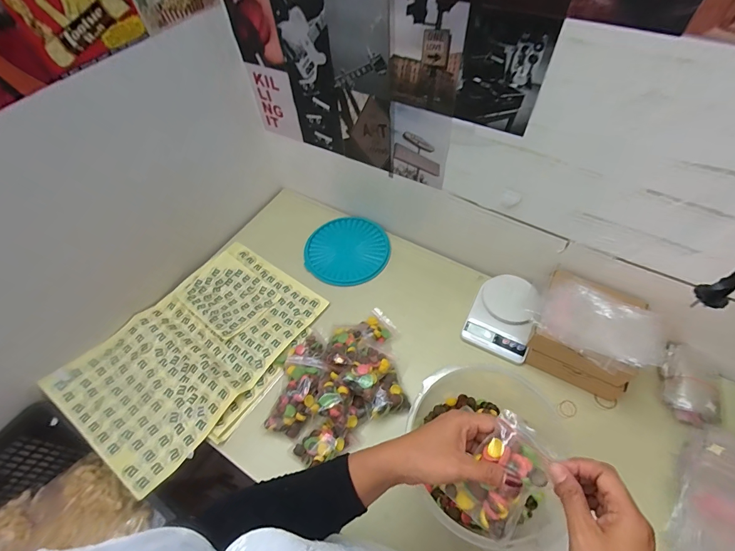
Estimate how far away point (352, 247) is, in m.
0.866
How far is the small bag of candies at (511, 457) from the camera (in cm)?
35.3
